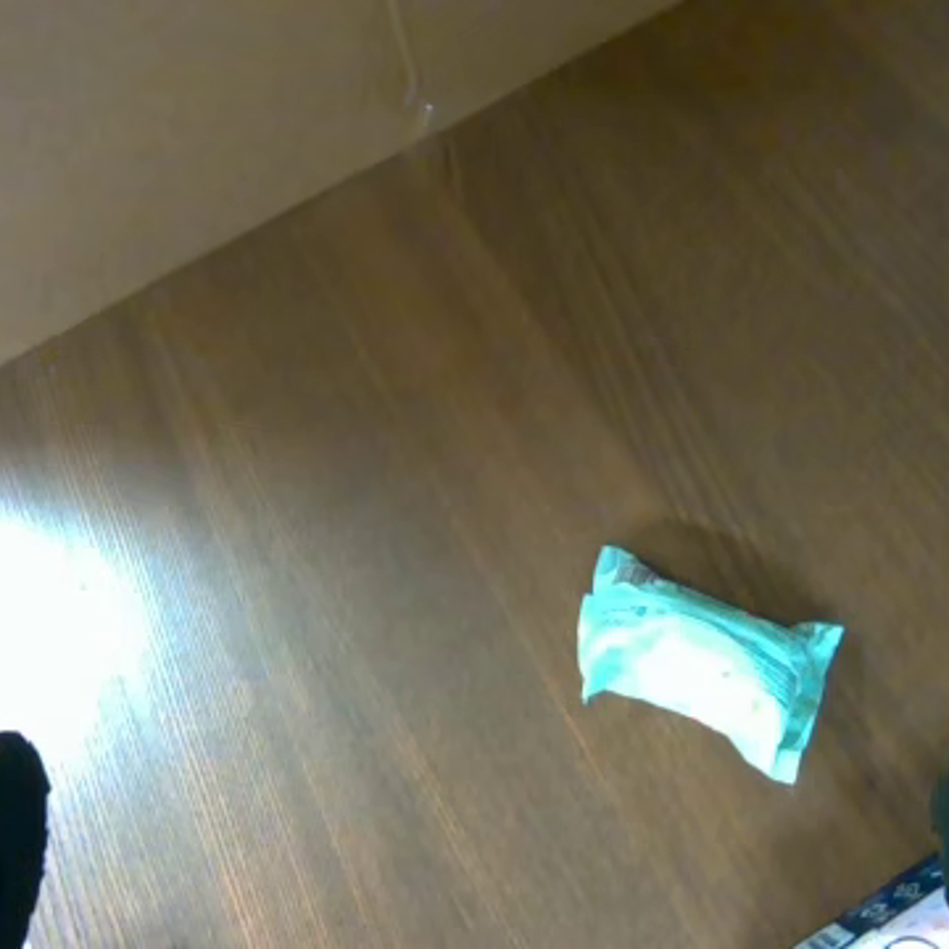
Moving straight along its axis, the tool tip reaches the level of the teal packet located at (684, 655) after ten inches.
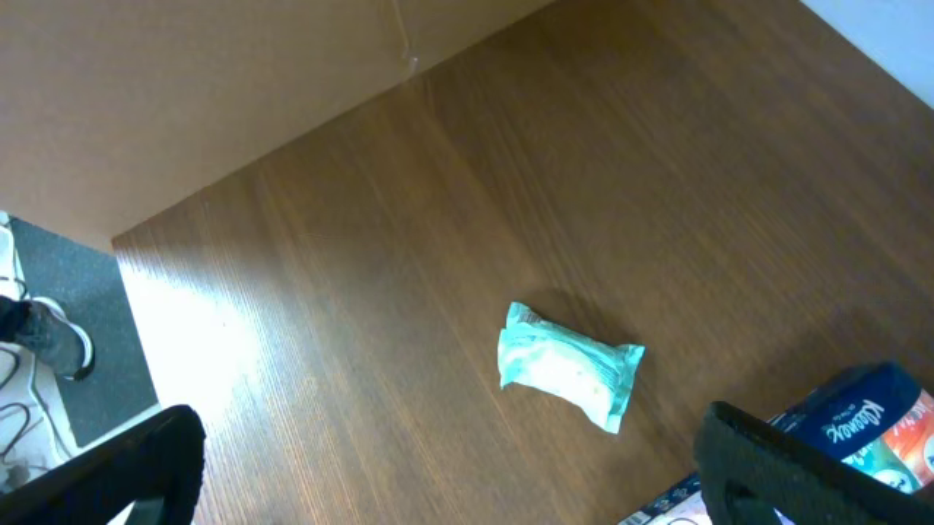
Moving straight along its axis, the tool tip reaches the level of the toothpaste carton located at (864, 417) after seven inches.
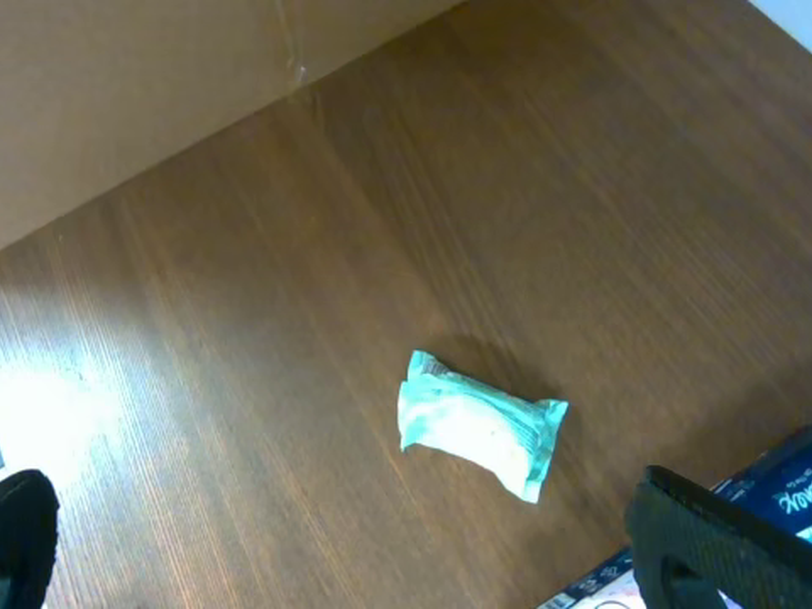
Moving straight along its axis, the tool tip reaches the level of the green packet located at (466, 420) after ten inches.
